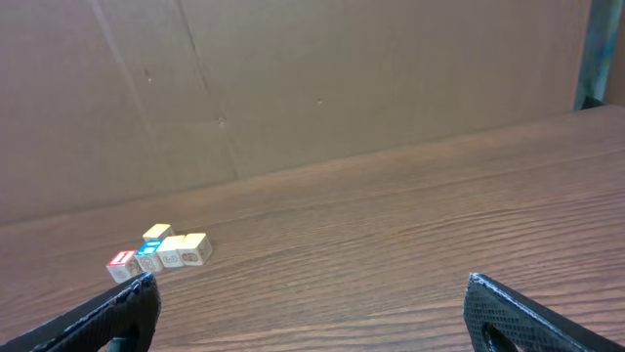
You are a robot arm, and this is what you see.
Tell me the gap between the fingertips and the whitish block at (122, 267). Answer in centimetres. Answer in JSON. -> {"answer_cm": 40.6}
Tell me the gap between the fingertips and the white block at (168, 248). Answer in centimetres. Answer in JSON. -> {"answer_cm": 37.7}
